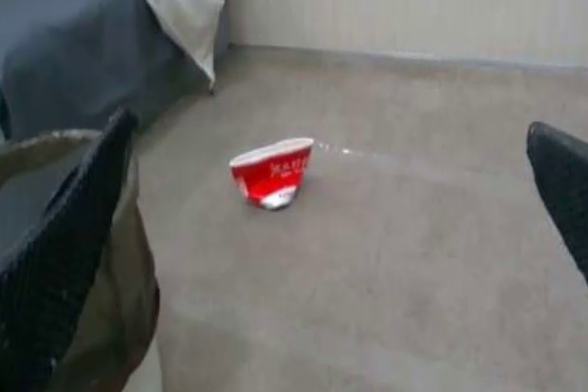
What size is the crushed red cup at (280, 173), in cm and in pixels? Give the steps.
Actual span ≈ 13.2 cm
Endpoints: (239, 188), (307, 165)
Span in pixels = √((307 − 239)² + (188 − 165)²) = 72 px
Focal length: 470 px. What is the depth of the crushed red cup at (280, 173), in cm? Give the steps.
Distance from the camera = focal length × actual span ÷ span in pixels = 470 × 13.2 ÷ 72 = 86.2 cm
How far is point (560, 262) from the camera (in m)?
0.693
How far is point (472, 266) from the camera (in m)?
0.708
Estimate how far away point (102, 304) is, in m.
0.443
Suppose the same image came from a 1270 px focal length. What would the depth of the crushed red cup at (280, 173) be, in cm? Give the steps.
Distance from the camera = focal length × actual span ÷ span in pixels = 1270 × 13.2 ÷ 72 = 232.8 cm
